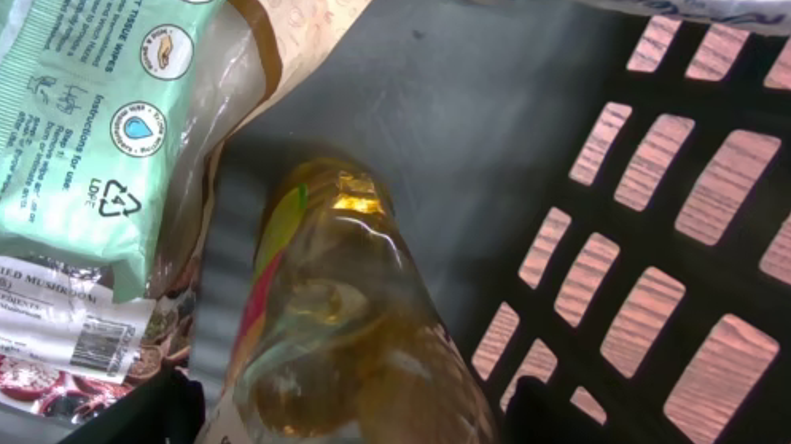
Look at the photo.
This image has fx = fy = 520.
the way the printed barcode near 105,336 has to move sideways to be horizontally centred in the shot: right.
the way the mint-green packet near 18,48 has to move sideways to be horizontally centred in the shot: right.
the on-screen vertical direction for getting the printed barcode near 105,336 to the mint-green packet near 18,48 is up
